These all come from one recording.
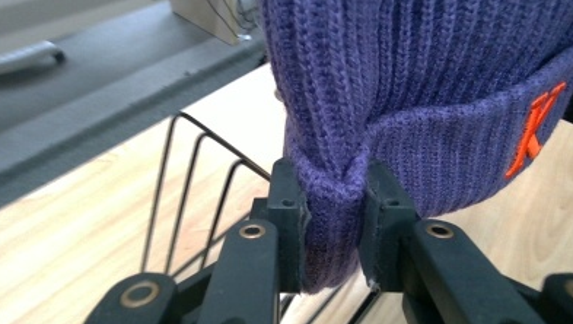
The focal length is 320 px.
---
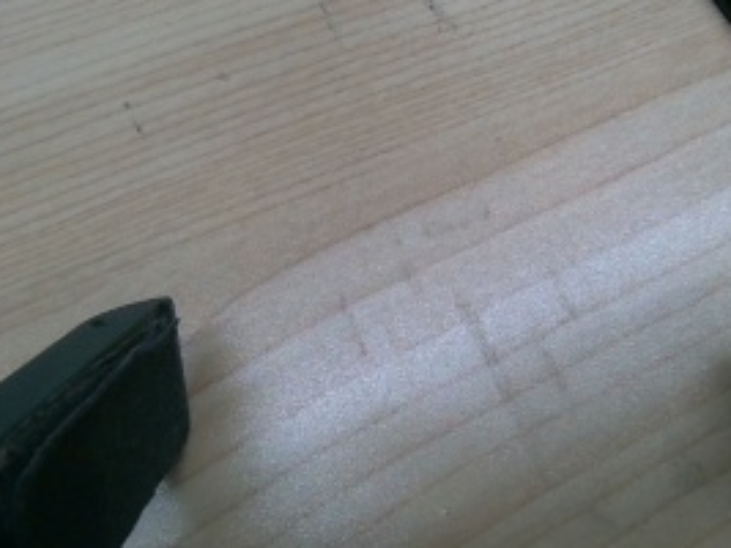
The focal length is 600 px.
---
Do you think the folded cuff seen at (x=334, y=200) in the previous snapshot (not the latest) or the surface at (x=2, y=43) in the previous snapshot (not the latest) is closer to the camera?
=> the folded cuff seen at (x=334, y=200) in the previous snapshot (not the latest)
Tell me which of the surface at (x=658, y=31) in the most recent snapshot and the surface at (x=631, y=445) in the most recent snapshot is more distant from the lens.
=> the surface at (x=658, y=31) in the most recent snapshot
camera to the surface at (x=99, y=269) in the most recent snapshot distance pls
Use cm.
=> ~11.1 cm
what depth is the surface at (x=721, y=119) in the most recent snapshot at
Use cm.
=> ~10.9 cm
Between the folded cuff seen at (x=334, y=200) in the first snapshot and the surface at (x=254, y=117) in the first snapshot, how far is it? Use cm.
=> ~39.4 cm
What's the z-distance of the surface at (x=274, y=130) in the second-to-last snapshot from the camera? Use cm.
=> ~44.6 cm
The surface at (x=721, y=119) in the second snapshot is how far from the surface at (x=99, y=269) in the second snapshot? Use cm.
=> ~11.9 cm
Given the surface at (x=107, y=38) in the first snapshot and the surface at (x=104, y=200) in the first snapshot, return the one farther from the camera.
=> the surface at (x=107, y=38) in the first snapshot
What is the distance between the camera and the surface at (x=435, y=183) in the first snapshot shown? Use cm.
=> ~11.7 cm
